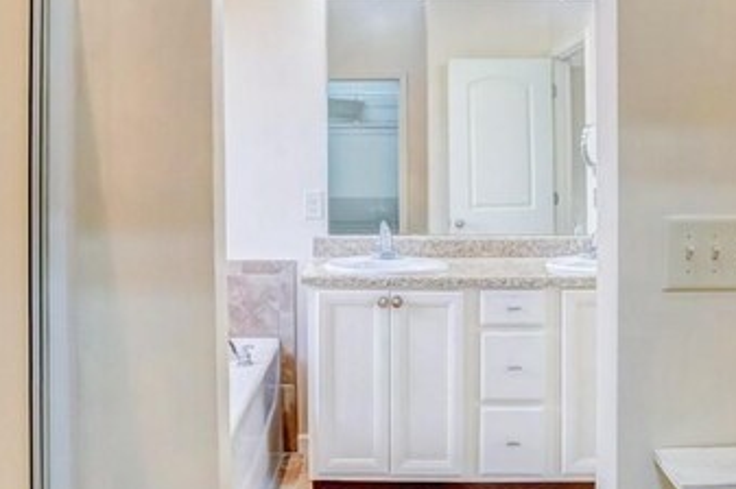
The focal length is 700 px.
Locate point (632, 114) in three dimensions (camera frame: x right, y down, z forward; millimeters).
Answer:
(450, -225, 1201)

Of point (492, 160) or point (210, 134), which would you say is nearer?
point (210, 134)

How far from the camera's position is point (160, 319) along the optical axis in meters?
1.22

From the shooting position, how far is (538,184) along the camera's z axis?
9.99 ft

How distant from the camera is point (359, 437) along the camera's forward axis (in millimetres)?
2705

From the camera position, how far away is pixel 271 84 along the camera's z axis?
9.80 ft

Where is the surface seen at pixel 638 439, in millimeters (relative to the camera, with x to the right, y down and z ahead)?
(464, 332, 1266)

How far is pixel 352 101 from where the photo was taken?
3.01 metres

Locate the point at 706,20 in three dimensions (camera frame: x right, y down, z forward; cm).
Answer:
(58, -38, 119)

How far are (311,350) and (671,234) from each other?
1689 millimetres

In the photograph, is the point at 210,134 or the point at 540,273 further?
the point at 540,273

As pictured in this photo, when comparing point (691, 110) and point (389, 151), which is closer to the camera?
point (691, 110)

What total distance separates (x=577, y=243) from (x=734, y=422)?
181 cm

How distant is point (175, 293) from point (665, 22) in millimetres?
964

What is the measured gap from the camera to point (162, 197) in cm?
119

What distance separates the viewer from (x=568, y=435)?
2718 mm

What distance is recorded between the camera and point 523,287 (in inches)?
104

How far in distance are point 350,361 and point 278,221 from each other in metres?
0.73

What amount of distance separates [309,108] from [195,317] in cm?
192

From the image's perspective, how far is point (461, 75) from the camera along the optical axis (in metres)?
3.01

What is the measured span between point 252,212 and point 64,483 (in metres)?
1.89
